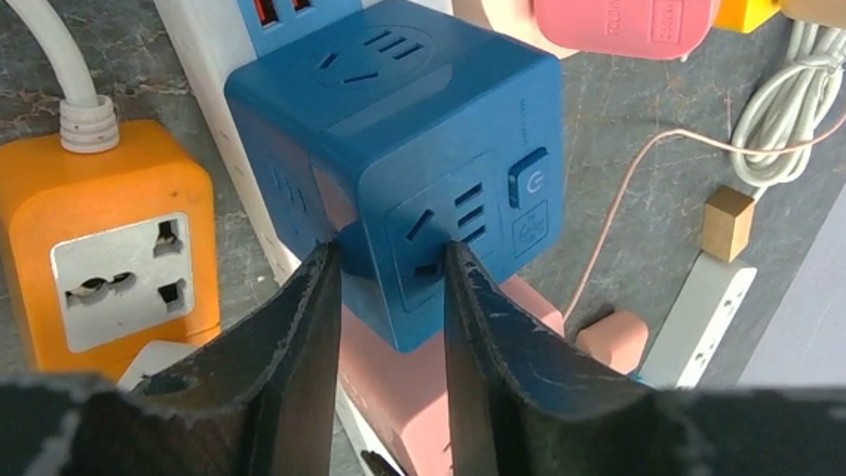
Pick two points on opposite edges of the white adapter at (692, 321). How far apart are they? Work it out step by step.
True size ≈ 4.5 cm
Opposite edges: (671, 311), (721, 336)
Size in pixels = √((721 − 671)² + (336 − 311)²) = 56 px
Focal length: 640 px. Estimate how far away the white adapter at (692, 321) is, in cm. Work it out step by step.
Distance from the camera = focal length × true size / size in pixels = 640 × 4.5 / 56 = 51.4 cm
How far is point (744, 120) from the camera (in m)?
0.439
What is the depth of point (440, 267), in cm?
14.5
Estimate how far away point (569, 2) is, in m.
0.205
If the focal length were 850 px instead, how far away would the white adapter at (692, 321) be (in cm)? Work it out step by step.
Distance from the camera = focal length × true size / size in pixels = 850 × 4.5 / 56 = 68.3 cm
